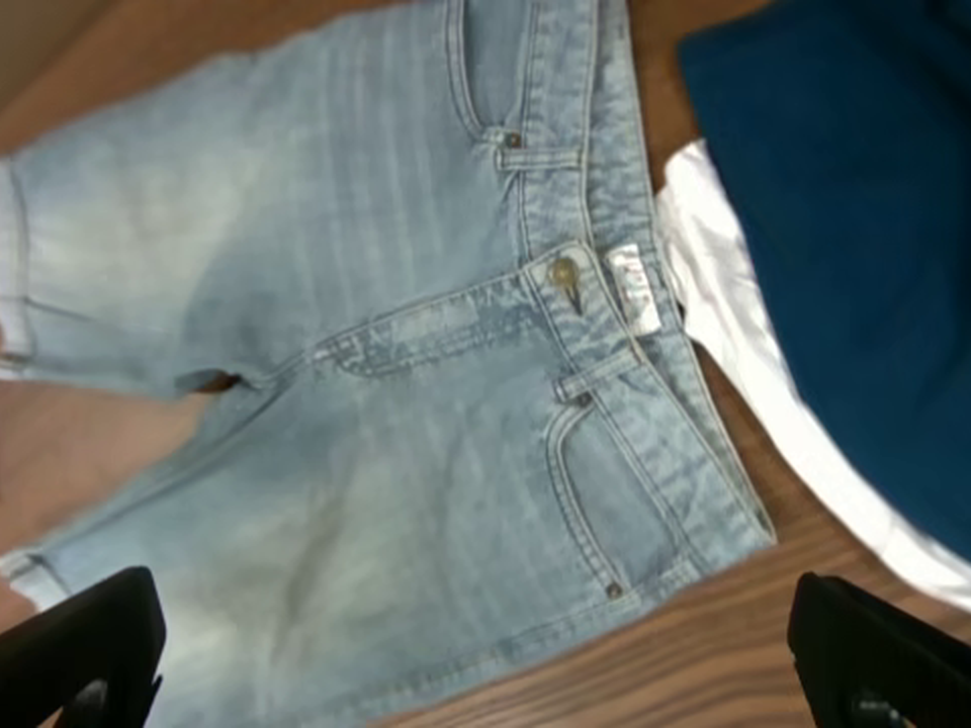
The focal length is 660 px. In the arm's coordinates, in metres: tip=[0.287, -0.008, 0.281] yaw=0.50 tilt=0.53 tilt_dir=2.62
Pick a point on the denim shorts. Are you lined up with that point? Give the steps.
Denim shorts: pixel (340, 223)
Where the gripper would land: (642, 432)
Offset right in the image: about -0.201 m
Offset up in the image: about 0.133 m
Image right, in the arm's axes = (cos(yaw), sin(yaw)) = (cos(0.50), sin(0.50)) = (0.878, 0.479)
Image up, in the arm's axes = (-sin(yaw), cos(yaw)) = (-0.479, 0.878)
Move = offset right * image right + offset up * image up = -0.201 * (0.878, 0.479) + 0.133 * (-0.479, 0.878) = (-0.240, 0.020) m
Goal = tip + move = (0.287, -0.008) + (-0.240, 0.020) = (0.047, 0.012) m
Length of the move = sqrt((-0.240)^2 + 0.020^2) = 0.241 m
Lined up (within 0.02 m)? 0.241 >= 0.02, so no
